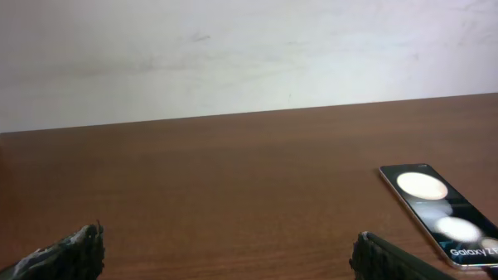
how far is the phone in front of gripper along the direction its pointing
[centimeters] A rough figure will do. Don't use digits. Fifteen centimetres.
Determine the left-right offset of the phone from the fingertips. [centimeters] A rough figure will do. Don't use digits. Right twenty-five centimetres.
